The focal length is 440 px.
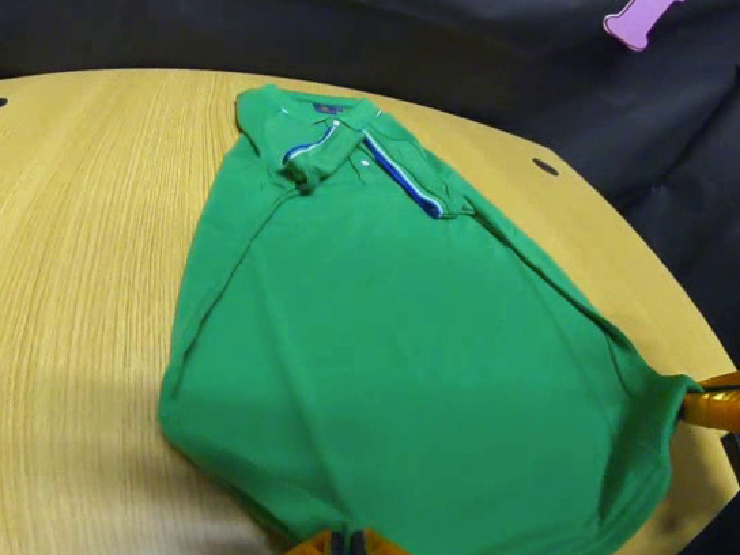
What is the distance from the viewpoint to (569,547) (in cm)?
16.7

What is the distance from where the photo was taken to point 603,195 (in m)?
0.928

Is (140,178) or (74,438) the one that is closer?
(74,438)

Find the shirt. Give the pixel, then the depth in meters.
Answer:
(381,370), 0.218 meters

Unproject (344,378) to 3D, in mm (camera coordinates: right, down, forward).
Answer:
(-12, 56, 206)

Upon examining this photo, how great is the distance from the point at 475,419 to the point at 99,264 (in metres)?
0.228

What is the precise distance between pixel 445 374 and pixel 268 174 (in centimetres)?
21.2

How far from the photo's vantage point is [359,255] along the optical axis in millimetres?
285

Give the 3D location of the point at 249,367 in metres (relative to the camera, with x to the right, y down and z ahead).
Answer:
(-0.056, 0.047, 0.193)

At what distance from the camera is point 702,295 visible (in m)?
0.845

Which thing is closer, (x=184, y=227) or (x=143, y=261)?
(x=143, y=261)

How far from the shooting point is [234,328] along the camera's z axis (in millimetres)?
209

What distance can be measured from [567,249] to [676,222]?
626mm

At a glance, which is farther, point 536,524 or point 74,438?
point 536,524

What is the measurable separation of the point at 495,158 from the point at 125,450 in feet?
1.904

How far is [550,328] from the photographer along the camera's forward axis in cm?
29.7

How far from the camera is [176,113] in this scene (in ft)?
1.281

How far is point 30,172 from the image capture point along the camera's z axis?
25.7 centimetres
